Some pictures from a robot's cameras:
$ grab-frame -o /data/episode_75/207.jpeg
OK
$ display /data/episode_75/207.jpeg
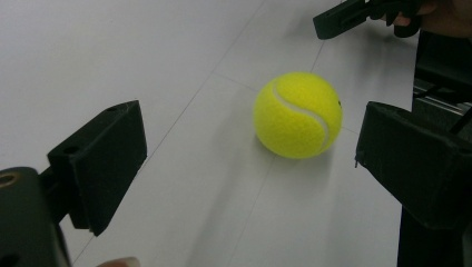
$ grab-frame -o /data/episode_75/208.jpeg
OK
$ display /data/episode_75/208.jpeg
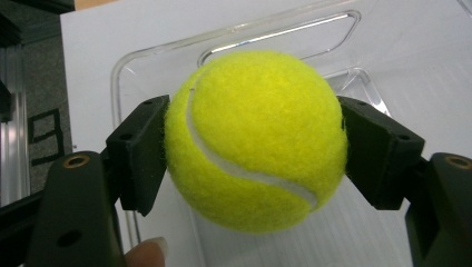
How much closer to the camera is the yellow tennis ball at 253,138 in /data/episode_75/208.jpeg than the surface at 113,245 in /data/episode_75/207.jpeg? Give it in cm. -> 8 cm.
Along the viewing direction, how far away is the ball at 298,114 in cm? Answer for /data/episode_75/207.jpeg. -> 16 cm.
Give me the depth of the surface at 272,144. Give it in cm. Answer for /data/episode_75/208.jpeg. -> 8 cm.
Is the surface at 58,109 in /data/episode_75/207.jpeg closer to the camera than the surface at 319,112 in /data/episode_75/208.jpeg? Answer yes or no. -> No.
